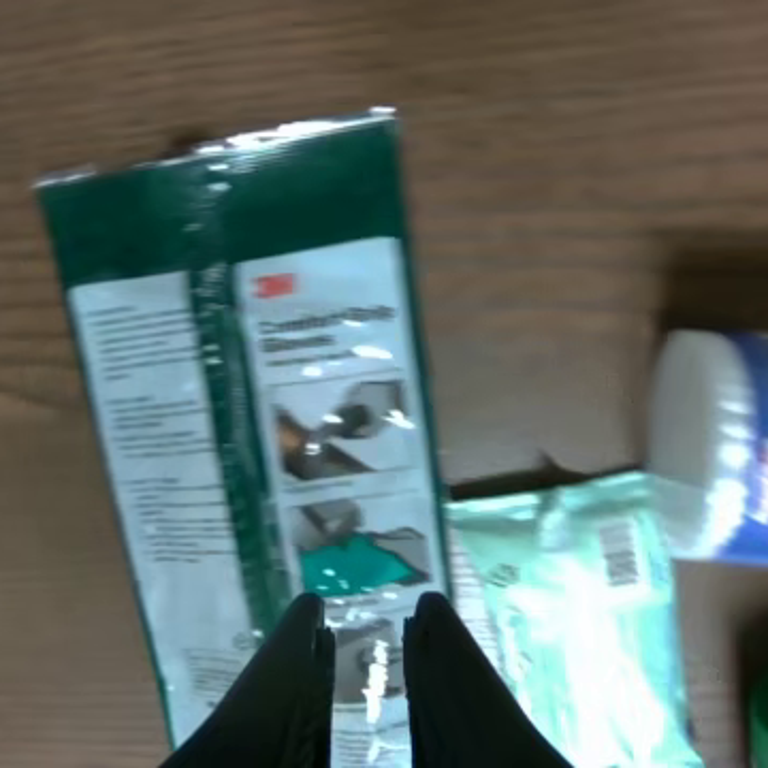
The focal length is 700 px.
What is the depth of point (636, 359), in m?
0.264
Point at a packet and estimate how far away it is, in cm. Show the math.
Location: (235, 265)
Edge pixels: (110, 471), (432, 433)
Span in pixels = sqrt((432 - 110)^2 + (471 - 433)^2) = 324 px
Real span ≈ 13.1 cm
Distance = focal length * real span / span in pixels = 700 * 13.1 / 324 = 28.3 cm
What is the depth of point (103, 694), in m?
0.318
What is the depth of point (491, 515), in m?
0.271
